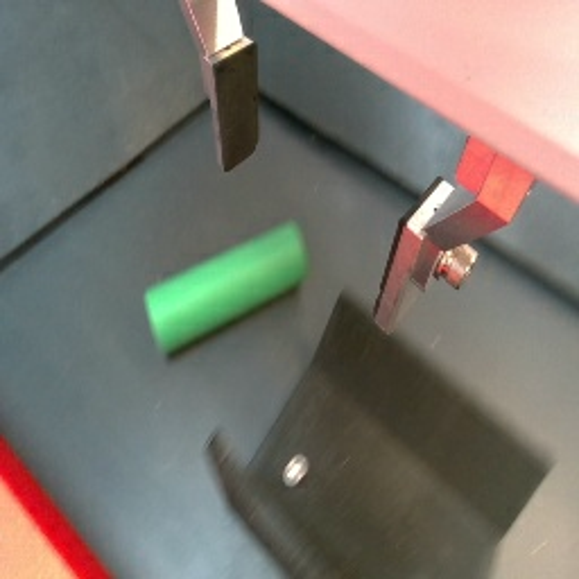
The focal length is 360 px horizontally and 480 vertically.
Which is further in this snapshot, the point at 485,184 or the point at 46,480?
the point at 46,480

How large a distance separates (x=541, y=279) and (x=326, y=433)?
7.29 inches

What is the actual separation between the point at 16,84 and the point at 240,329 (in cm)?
20.8

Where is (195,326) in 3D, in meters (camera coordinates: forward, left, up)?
(0.215, 0.053, -0.016)

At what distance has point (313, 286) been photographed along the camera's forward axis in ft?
0.835

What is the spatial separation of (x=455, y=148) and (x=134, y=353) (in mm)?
261

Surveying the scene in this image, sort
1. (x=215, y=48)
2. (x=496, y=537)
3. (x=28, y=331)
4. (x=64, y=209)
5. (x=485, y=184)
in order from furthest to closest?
(x=64, y=209)
(x=28, y=331)
(x=496, y=537)
(x=215, y=48)
(x=485, y=184)

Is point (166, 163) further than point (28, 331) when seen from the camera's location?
Yes

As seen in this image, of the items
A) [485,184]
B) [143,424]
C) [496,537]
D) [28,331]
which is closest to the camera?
[485,184]

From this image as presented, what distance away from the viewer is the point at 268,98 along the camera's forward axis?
0.347m

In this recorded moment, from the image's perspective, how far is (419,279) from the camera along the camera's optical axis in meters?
0.114

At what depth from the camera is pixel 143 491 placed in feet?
0.624

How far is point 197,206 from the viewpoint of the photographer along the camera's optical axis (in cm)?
28.7

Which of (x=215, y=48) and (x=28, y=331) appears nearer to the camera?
(x=215, y=48)

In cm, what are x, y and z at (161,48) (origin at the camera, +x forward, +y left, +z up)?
(31.0, 10.7, 16.1)

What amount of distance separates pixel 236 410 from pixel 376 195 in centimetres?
17.8

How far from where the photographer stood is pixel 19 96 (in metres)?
0.252

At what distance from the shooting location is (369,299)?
25.0 cm

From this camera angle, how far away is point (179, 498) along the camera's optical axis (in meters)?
0.189

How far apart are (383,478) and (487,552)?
0.055 m

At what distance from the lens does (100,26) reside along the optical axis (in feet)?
0.921

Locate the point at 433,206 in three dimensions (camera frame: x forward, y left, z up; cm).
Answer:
(10.7, -4.5, 1.9)

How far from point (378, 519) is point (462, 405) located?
0.061 metres
